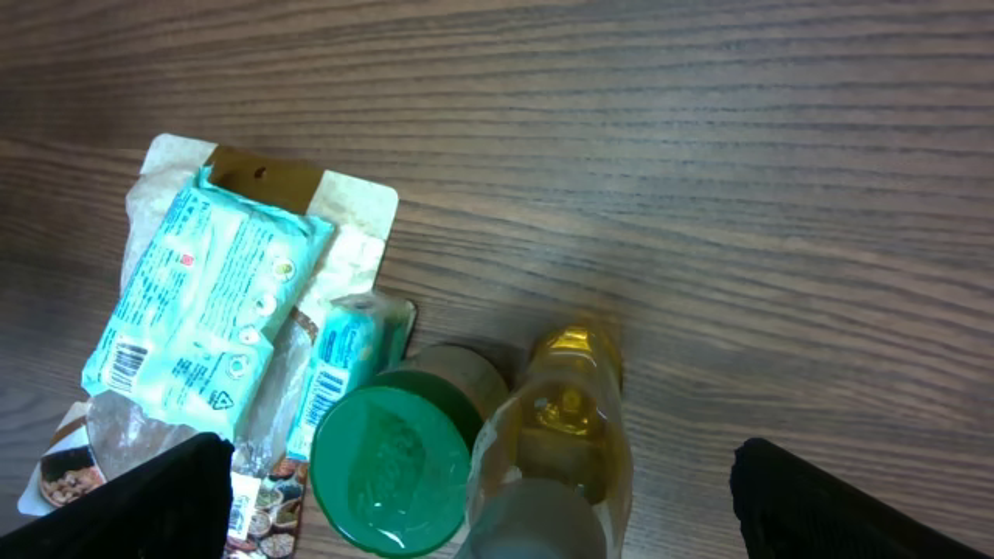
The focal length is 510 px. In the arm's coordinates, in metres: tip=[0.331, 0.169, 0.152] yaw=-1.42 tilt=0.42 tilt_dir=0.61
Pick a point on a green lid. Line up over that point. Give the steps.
Green lid: at (389, 451)
Where the gripper would land: (553, 333)
Offset right in the picture ≈ -0.054 m
Offset up in the picture ≈ -0.034 m
Picture right, in the arm's axes = (cos(yaw), sin(yaw)) = (cos(-1.42), sin(-1.42)) = (0.150, -0.989)
Picture up, in the arm's axes = (-sin(yaw), cos(yaw)) = (0.989, 0.150)
Move = offset right × picture right + offset up × picture up = -0.054 × (0.150, -0.989) + (-0.034) × (0.989, 0.150) = (-0.042, 0.048) m
New position = tip + move = (0.331, 0.169) + (-0.042, 0.048) = (0.289, 0.217) m
Length of the move = √((-0.042)² + 0.048²) = 0.064 m
Already lined up (within 0.02 m)? 0.064 ≥ 0.02, so no
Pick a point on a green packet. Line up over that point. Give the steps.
Green packet: at (364, 333)
Where the gripper would land: (553, 333)
Offset right in the picture ≈ -0.078 m
Offset up in the picture ≈ 0.003 m
Picture right, in the arm's axes = (cos(yaw), sin(yaw)) = (cos(-1.42), sin(-1.42)) = (0.150, -0.989)
Picture up, in the arm's axes = (-sin(yaw), cos(yaw)) = (0.989, 0.150)
Move = offset right × picture right + offset up × picture up = -0.078 × (0.150, -0.989) + 0.003 × (0.989, 0.150) = (-0.009, 0.078) m
New position = tip + move = (0.331, 0.169) + (-0.009, 0.078) = (0.322, 0.247) m
Length of the move = √((-0.009)² + 0.078²) = 0.079 m
Already lined up (within 0.02 m)? 0.079 ≥ 0.02, so no
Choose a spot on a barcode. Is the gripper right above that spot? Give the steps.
Barcode: at (129, 354)
Where the gripper would land: (553, 333)
Offset right in the picture ≈ -0.198 m
Offset up in the picture ≈ -0.012 m
Picture right, in the arm's axes = (cos(yaw), sin(yaw)) = (cos(-1.42), sin(-1.42)) = (0.150, -0.989)
Picture up, in the arm's axes = (-sin(yaw), cos(yaw)) = (0.989, 0.150)
Move = offset right × picture right + offset up × picture up = -0.198 × (0.150, -0.989) + (-0.012) × (0.989, 0.150) = (-0.042, 0.194) m
New position = tip + move = (0.331, 0.169) + (-0.042, 0.194) = (0.289, 0.363) m
Length of the move = √((-0.042)² + 0.194²) = 0.198 m
Lined up (within 0.02 m)? 0.198 ≥ 0.02, so no
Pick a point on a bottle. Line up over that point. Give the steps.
Bottle: at (550, 474)
Where the gripper would land: (553, 333)
Offset right in the picture ≈ 0.009 m
Offset up in the picture ≈ -0.012 m
Picture right, in the arm's axes = (cos(yaw), sin(yaw)) = (cos(-1.42), sin(-1.42)) = (0.150, -0.989)
Picture up, in the arm's axes = (-sin(yaw), cos(yaw)) = (0.989, 0.150)
Move = offset right × picture right + offset up × picture up = 0.009 × (0.150, -0.989) + (-0.012) × (0.989, 0.150) = (-0.011, -0.011) m
New position = tip + move = (0.331, 0.169) + (-0.011, -0.011) = (0.320, 0.158) m
Length of the move = √((-0.011)² + (-0.011)²) = 0.016 m
Already lined up (within 0.02 m)? 0.016 < 0.02, so yes
